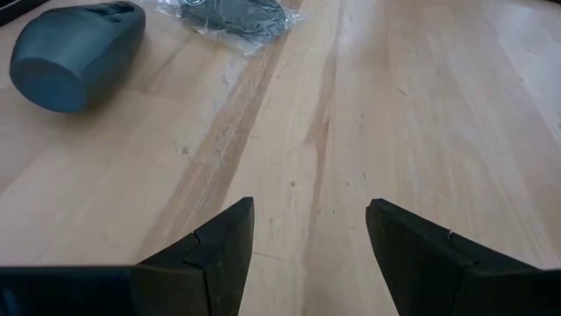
> Which one is farther, camera-wise: pixel [450, 210] or pixel [72, 202]?
pixel [450, 210]
> Along the viewing direction, how far away is pixel [343, 159]? [millimeters]
174
> Please identify which of pixel [486, 120] and pixel [39, 134] is nearest the camera.
pixel [39, 134]
> Where along the depth axis is pixel [173, 118], counting from the camera? [millimeters]
170
> Say how far pixel [343, 159] is from pixel [486, 120]. [millimeters]
140
> distance from camera to pixel [250, 155]? [millimeters]
163
